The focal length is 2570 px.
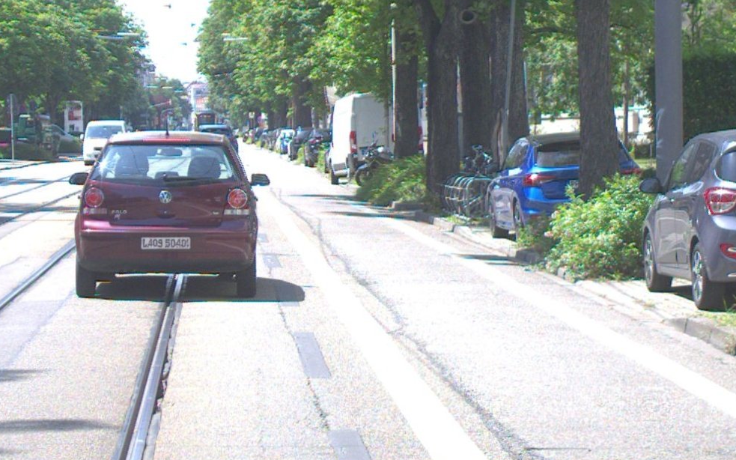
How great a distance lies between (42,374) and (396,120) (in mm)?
54700

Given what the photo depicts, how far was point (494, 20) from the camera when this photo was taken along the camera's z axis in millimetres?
44672

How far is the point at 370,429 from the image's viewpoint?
12989 millimetres

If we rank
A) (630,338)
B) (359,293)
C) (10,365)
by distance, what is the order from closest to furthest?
(10,365) < (630,338) < (359,293)

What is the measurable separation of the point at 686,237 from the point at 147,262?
496cm

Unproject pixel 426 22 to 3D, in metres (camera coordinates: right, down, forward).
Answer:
(1.33, -4.73, 58.79)

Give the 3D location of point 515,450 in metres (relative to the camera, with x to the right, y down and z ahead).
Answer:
(0.70, 1.05, 12.35)

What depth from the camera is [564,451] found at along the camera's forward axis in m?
12.2

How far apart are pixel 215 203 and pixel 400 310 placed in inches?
79.1

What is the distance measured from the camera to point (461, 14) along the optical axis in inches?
2010

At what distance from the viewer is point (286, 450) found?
477 inches

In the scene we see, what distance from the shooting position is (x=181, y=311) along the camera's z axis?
20.7 meters

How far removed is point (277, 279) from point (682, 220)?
5.11 metres

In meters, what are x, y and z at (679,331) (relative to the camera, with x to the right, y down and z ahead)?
(2.36, 0.76, 19.55)

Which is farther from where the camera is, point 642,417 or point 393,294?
point 393,294

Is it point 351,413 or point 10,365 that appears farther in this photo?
point 10,365

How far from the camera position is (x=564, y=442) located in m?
12.6

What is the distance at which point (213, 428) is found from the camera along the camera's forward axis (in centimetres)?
1306

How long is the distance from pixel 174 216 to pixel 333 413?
8268 mm

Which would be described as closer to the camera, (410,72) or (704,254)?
(704,254)

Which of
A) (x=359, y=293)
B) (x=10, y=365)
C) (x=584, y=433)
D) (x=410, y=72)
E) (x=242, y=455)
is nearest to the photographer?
(x=242, y=455)

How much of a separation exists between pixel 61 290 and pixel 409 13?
123 ft

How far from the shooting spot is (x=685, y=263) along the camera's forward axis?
2335 centimetres
